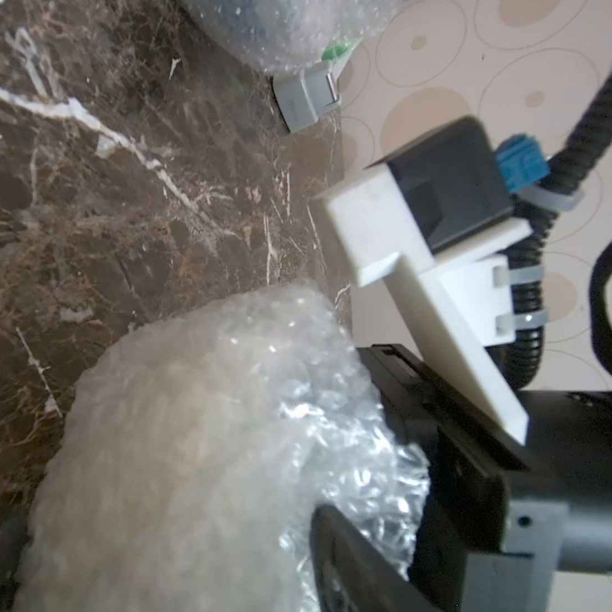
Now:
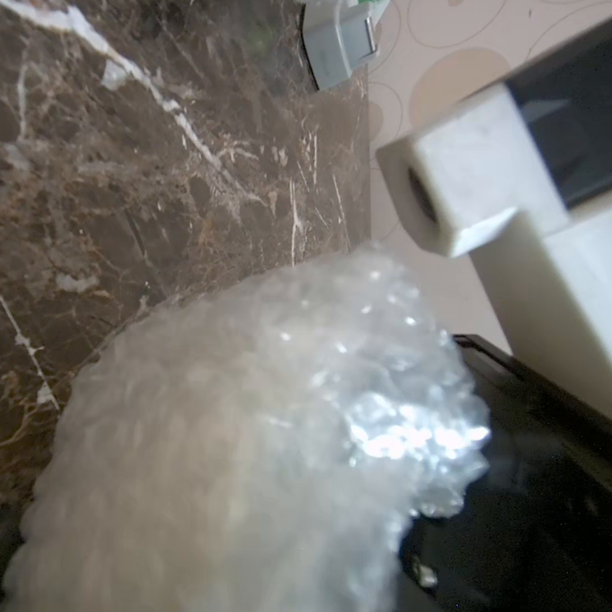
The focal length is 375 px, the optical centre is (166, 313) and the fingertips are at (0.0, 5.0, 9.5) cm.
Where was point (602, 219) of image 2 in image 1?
[456, 262]
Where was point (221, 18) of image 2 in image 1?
[196, 85]
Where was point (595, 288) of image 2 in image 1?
[453, 311]
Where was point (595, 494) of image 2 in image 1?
[460, 461]
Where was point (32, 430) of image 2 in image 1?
[40, 434]
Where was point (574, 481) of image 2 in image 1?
[450, 453]
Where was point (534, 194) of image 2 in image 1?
[410, 243]
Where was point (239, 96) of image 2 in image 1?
[213, 148]
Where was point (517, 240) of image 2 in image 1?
[404, 275]
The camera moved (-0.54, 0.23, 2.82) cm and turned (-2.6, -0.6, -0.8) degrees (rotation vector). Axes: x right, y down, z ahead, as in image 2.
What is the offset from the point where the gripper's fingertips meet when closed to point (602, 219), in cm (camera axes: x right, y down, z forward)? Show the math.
Same point in image 1: (456, 262)
Lens distortion: small
With the camera's turn undone = (456, 262) rotated by (2.6, 0.6, 0.8) degrees = (465, 248)
Disparity in x = 465 - 602 = -137 px
Pixels from centre = 465 - 166 = 299 px
Depth = (focal length · move right - pixels from centre · move ahead) / disparity = (375 · (-0.54) - 299 · 2.82) / (-137) = (-202.5 - 843.18) / (-137) = -1045.68 / (-137) = 7.6 cm
Right of the camera = (x - centre x) · depth / focal length = (602 - 166) · 7.6 / 375 = 8.8 cm
Down from the camera = (y - centre y) · depth / focal length = (219 - 313) · 7.6 / 375 = -1.9 cm
Offset = (right, down, depth) - fingertips = (8.8, -1.9, 7.6) - (0.0, 5.0, 9.5) = (8.8, -6.9, -1.9) cm
Between the fingers? no
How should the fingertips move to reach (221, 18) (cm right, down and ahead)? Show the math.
Same point in image 1: (196, 85)
Lens distortion: small
With the camera's turn undone = (196, 85) rotated by (2.6, 0.6, 0.8) degrees = (204, 61)
Disparity in y = 61 - 18 = 43 px
Pixels from centre = 61 - 313 = -252 px
Depth = (focal length · move down - pixels from centre · move ahead) / disparity = (375 · 0.23 - (-252) · 2.82) / 43 = (86.25 - (-710.64)) / 43 = 796.89 / 43 = 18.5 cm
Right of the camera ≈ 2.7 cm
Down from the camera ≈ -13.7 cm
Offset = (right, down, depth) - fingertips = (2.7, -13.7, 18.5) - (0.0, 5.0, 9.5) = (2.7, -18.7, 9.0) cm
Between the fingers? no
